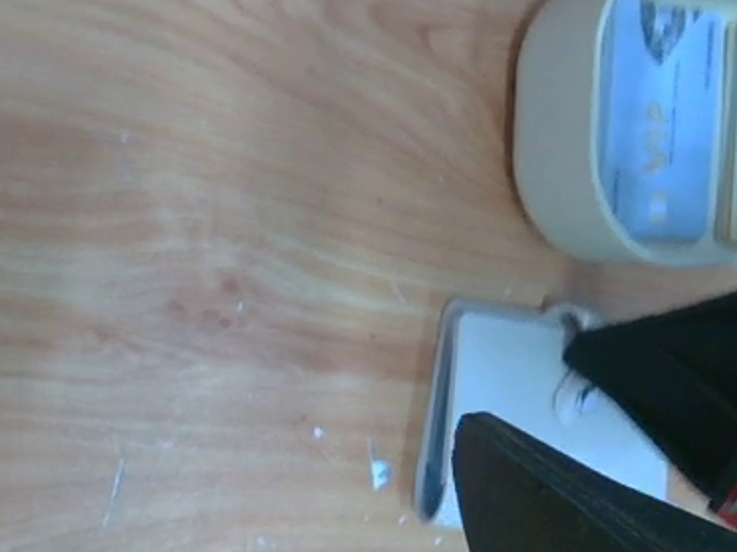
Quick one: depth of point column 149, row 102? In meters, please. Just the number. 0.250
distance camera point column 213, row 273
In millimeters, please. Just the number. 263
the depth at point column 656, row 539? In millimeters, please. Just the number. 96
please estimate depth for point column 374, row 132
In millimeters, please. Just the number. 291
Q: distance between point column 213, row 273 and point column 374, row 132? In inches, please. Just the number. 2.9
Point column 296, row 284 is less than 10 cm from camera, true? no
